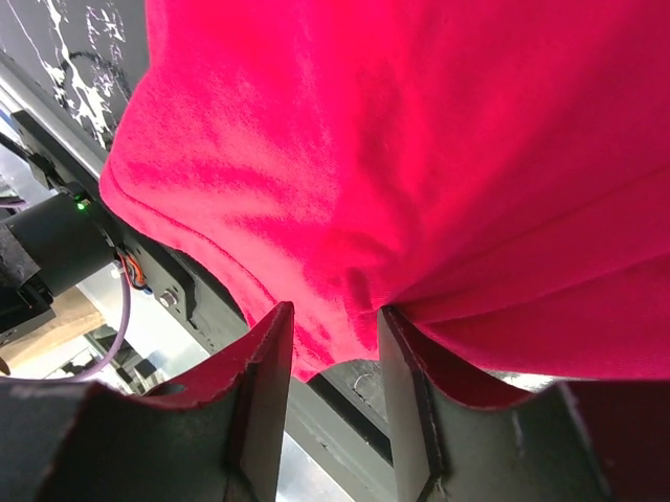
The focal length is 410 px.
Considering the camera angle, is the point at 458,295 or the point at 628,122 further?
the point at 458,295

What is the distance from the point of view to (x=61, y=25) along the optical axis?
19.0cm

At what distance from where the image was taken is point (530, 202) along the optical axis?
9.3 cm

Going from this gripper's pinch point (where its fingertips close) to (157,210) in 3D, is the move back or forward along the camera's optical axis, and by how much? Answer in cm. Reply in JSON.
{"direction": "forward", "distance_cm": 3.8}

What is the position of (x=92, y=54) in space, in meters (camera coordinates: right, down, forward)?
(-0.114, -0.093, 0.187)

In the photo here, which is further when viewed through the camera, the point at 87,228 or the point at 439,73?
the point at 87,228

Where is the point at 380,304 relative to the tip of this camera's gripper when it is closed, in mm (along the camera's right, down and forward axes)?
(16, -3, -10)

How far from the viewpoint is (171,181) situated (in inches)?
6.55

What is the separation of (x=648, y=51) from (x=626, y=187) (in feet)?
0.088

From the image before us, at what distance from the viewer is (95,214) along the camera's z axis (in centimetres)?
29.2

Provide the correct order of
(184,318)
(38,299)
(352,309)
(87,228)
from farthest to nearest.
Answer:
(184,318) > (87,228) > (38,299) > (352,309)

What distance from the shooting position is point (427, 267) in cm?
11.6

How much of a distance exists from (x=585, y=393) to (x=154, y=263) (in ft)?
0.972

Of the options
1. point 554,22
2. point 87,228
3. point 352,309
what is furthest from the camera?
point 87,228

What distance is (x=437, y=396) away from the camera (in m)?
0.066

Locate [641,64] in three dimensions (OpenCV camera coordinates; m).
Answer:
(0.050, -0.032, 0.067)

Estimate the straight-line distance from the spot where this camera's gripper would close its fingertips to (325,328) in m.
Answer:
0.023

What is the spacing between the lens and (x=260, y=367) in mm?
86

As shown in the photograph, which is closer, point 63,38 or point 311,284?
point 311,284

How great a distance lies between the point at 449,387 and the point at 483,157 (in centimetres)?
5.0

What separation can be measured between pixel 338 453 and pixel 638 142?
0.280 meters

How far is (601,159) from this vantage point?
80 millimetres

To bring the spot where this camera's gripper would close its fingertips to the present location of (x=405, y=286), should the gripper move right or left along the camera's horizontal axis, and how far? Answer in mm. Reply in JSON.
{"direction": "right", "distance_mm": 22}

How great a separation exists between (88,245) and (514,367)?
0.952 ft

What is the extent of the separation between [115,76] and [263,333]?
152 millimetres

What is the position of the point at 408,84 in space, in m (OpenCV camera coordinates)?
(0.015, -0.037, 0.089)

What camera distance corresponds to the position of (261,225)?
0.154m
